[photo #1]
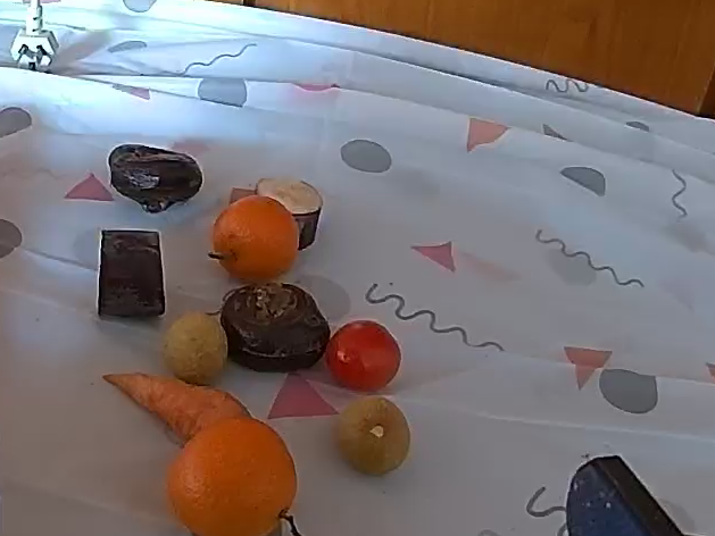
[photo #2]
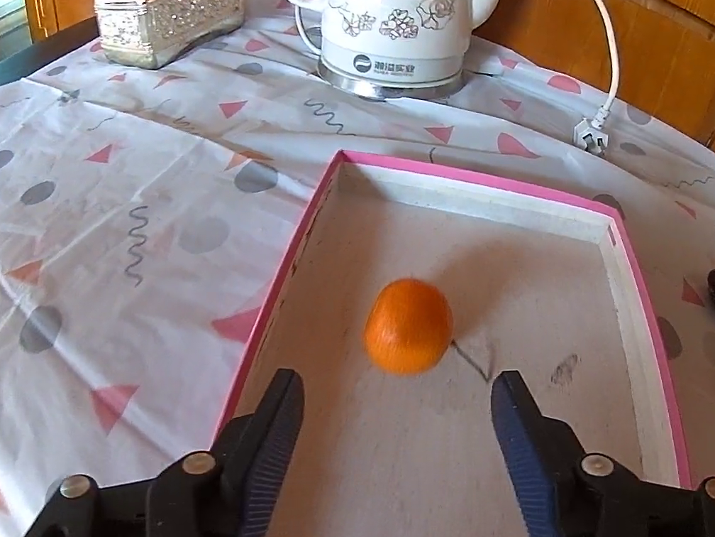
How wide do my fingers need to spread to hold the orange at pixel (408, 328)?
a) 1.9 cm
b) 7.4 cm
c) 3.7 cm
c)

